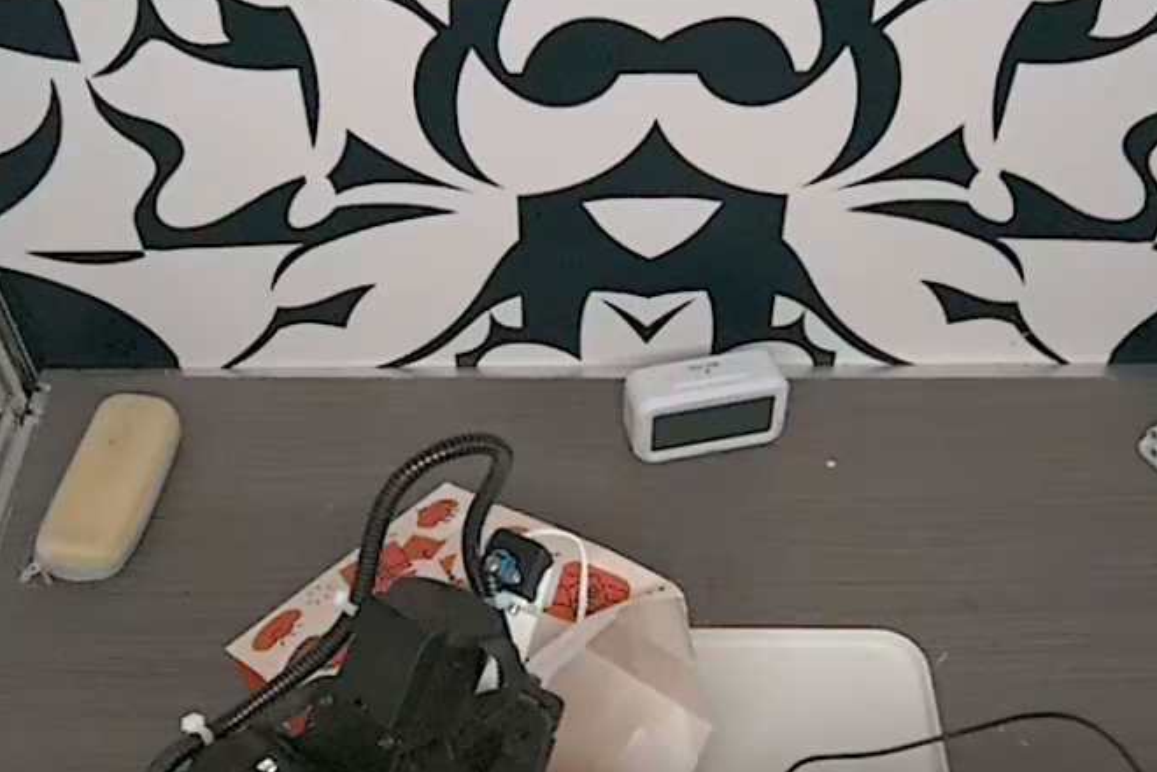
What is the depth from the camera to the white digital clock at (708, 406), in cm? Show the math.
Real span ≈ 15.3 cm
Edge pixels: (622, 418), (795, 393)
Apparent span = √((795 - 622)² + (418 - 393)²) = 175 px
Focal length ≈ 1330 px
Distance = focal length × real span / apparent span = 1330 × 15.3 / 175 = 116.3 cm
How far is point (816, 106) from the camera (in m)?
1.07
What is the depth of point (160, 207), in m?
1.14
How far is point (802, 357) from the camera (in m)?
1.27
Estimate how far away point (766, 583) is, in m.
1.09
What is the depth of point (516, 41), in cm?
102.6
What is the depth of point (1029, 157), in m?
1.11
